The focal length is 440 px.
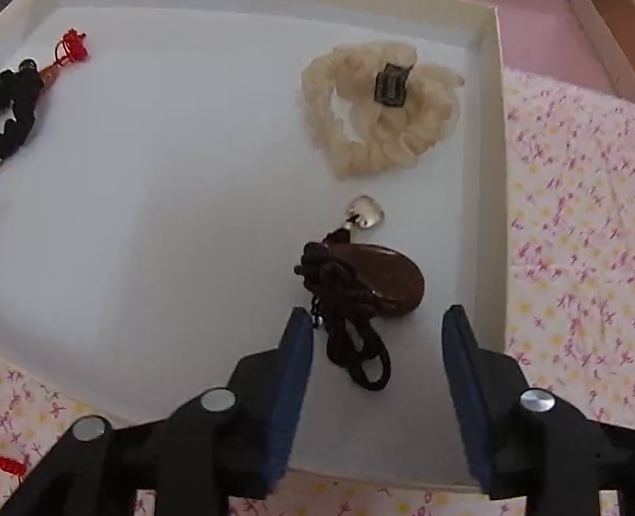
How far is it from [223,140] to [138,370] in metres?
0.110

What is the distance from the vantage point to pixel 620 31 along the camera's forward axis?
32.5 cm

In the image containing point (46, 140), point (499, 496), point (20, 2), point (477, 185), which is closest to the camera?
point (499, 496)

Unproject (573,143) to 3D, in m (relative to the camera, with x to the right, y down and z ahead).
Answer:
(0.134, -0.058, 0.201)

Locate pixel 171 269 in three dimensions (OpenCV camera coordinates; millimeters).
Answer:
(-59, 6, 173)

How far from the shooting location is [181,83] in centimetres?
21.9

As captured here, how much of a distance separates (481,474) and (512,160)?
0.545 ft

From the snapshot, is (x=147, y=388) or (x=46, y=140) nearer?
(x=147, y=388)

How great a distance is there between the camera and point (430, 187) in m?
0.187

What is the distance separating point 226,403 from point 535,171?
0.179 metres

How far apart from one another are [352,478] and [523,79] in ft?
0.745

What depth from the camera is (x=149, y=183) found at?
0.626 feet

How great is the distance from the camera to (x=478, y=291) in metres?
0.158

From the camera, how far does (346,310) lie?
14.5 centimetres

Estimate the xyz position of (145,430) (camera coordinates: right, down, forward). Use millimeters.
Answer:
(-37, 37, 84)

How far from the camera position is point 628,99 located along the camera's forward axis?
32.9cm

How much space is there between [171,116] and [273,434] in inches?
7.00

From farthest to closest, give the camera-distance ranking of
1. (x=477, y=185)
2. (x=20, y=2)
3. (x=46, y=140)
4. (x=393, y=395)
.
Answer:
(x=20, y=2) > (x=46, y=140) > (x=477, y=185) > (x=393, y=395)

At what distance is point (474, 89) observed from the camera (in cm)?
21.1

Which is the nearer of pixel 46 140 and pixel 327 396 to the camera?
pixel 327 396

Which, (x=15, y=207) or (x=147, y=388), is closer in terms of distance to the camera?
(x=147, y=388)

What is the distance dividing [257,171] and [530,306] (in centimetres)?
13.0

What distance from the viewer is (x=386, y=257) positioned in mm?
155
